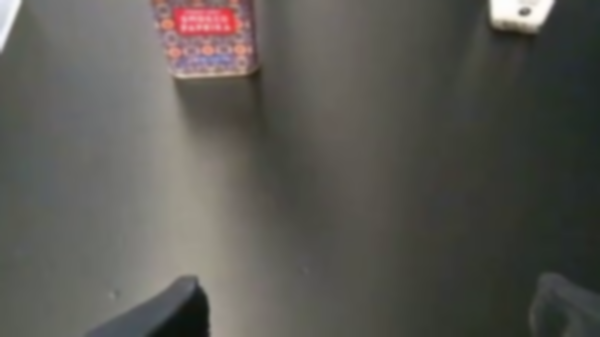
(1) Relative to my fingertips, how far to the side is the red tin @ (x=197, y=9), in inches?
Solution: 3.6 to the left
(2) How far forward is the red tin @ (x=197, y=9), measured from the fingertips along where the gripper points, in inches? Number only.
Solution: 9.3
